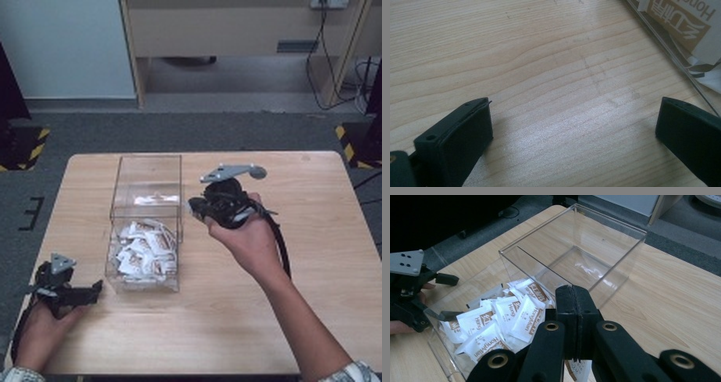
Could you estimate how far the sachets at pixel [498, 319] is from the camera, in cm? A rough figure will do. Approximately 24 cm
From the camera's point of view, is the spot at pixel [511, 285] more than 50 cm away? No
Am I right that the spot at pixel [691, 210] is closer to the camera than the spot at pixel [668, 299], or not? No
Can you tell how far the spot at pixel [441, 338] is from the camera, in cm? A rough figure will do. Approximately 20 cm
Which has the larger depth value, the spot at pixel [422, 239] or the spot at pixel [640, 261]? The spot at pixel [422, 239]
